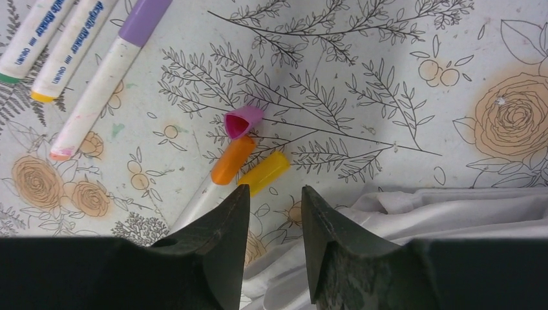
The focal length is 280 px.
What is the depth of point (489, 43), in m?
0.12
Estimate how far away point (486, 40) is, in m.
0.12
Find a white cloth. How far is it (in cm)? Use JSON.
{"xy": [492, 212], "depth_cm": 13.3}
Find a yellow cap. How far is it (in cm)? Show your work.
Location: (267, 171)
Opposite edges: (257, 165), (270, 182)
Apparent size = √((270 - 257)² + (182 - 165)²) = 21 px
Actual size ≈ 1.2 cm
Distance = focal length · actual size / apparent size = 280 · 1.2 / 21 = 16.0 cm
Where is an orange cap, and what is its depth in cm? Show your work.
Location: (231, 161)
Opposite edges: (216, 183), (248, 136)
Apparent size = √((248 - 216)² + (183 - 136)²) = 57 px
Actual size ≈ 3.2 cm
Distance = focal length · actual size / apparent size = 280 · 3.2 / 57 = 15.7 cm
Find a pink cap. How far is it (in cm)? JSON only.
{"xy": [244, 117], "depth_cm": 12.4}
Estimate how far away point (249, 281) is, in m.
0.15
